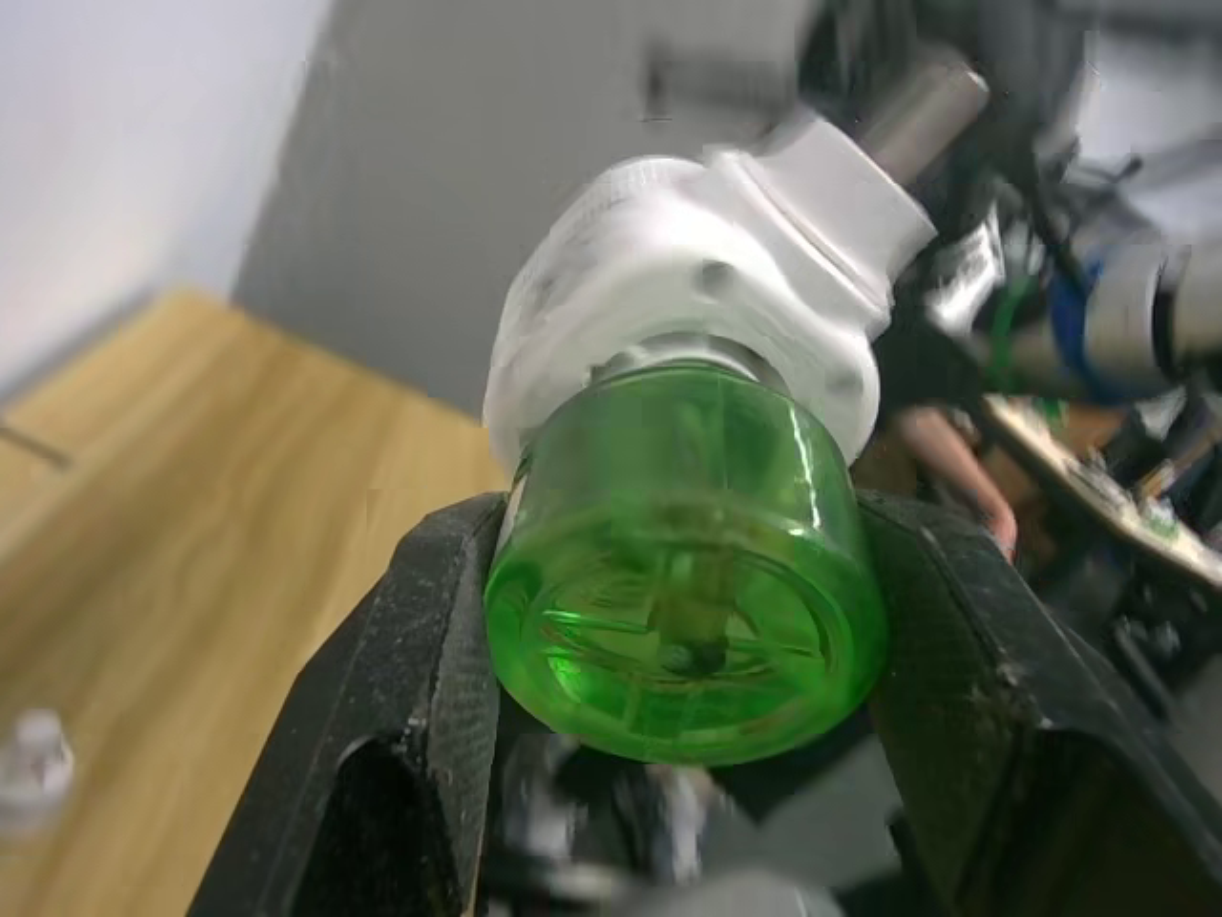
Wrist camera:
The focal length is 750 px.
**Looking at the translucent green plastic bottle, how wide is it?
(A) 22 centimetres
(B) 7 centimetres
(C) 12 centimetres
(D) 4 centimetres**
(D)

**What's the distance to the translucent green plastic bottle from the camera position?
(A) 22 centimetres
(B) 8 centimetres
(C) 13 centimetres**
(B)

